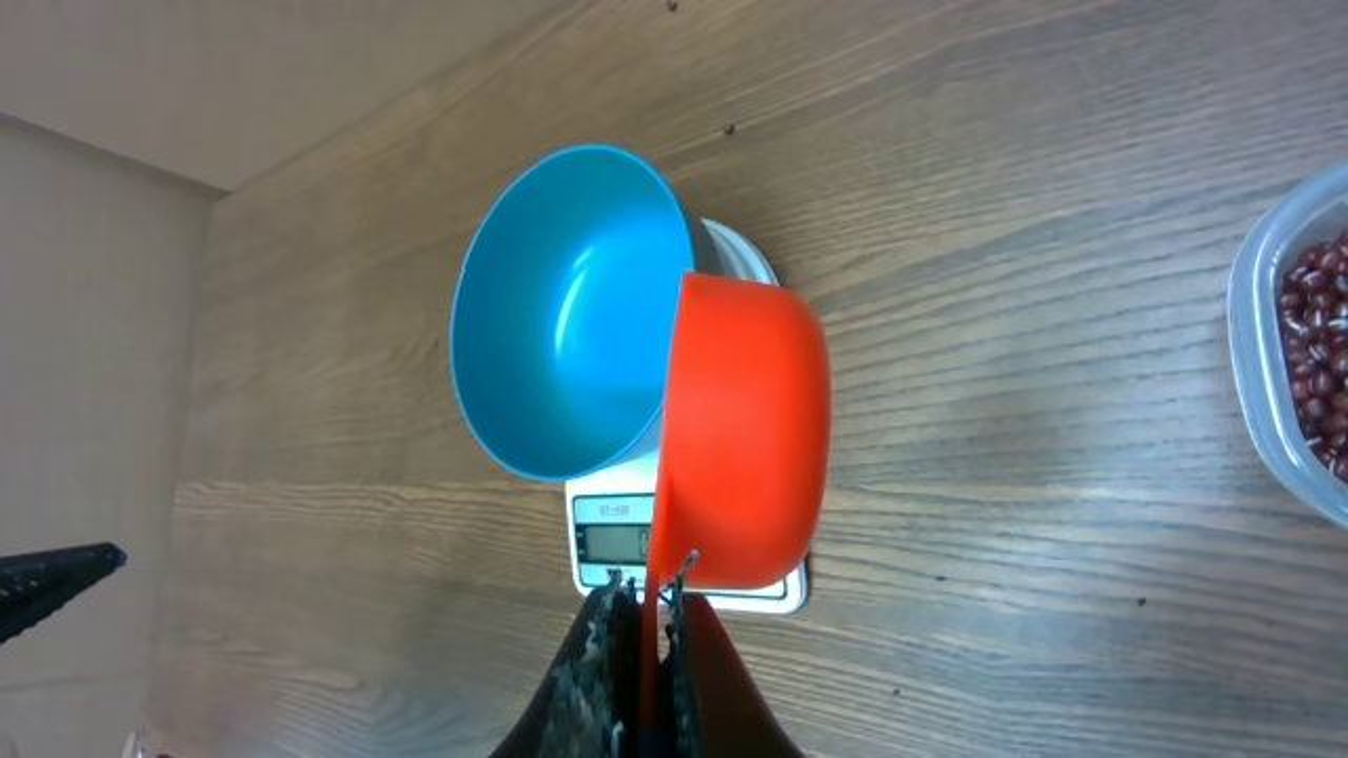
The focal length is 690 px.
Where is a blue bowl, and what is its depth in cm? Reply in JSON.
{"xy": [586, 243], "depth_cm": 40.4}
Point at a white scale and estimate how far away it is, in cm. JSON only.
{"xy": [611, 495], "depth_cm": 40.4}
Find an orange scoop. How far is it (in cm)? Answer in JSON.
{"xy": [750, 481], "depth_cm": 10.0}
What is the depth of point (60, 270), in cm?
79.1
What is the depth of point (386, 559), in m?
0.57
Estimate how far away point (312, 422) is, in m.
0.67
